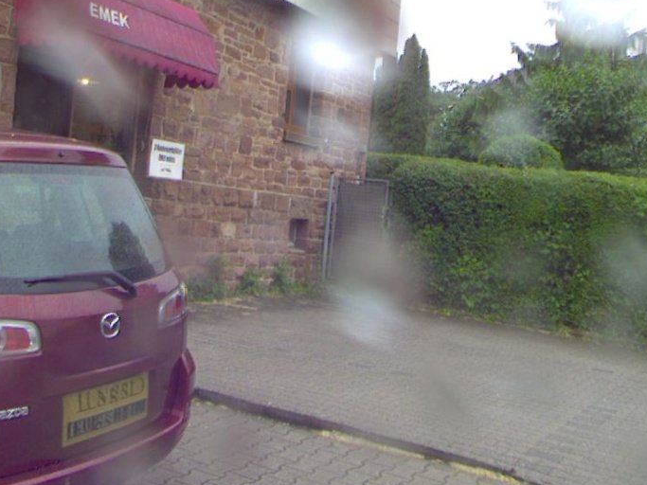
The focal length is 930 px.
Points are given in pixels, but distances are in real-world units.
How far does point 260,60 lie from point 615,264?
5.27 metres

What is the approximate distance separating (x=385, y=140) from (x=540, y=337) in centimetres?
2854

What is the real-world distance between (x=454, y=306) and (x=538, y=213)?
5.53 feet

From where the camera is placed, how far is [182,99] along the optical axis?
10.8 meters

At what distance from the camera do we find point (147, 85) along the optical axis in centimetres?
1036

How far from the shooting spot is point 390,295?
13.6 meters

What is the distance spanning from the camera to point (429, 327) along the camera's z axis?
1150 centimetres

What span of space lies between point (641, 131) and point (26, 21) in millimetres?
14410

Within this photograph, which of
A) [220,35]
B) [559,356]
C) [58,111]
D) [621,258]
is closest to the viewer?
[58,111]

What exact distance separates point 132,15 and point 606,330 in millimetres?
7259

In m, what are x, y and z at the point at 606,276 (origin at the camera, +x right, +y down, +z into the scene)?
(3.65, 0.41, 12.26)

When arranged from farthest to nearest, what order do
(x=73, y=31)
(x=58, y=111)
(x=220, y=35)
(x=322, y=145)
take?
(x=322, y=145), (x=220, y=35), (x=58, y=111), (x=73, y=31)

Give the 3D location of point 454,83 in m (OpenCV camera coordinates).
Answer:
(8.01, -9.42, 57.82)

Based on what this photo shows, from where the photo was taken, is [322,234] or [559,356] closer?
[559,356]

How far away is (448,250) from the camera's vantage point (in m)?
13.1

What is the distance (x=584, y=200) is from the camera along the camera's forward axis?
1239 centimetres

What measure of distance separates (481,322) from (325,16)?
4659 millimetres

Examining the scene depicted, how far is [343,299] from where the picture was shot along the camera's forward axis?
13419 mm

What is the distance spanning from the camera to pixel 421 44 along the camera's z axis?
131 ft

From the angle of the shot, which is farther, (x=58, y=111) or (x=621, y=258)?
(x=621, y=258)

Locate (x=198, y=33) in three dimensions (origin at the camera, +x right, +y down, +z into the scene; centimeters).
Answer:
(-131, -210, 971)

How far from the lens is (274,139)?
12.8 metres

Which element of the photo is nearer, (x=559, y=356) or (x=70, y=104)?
(x=70, y=104)
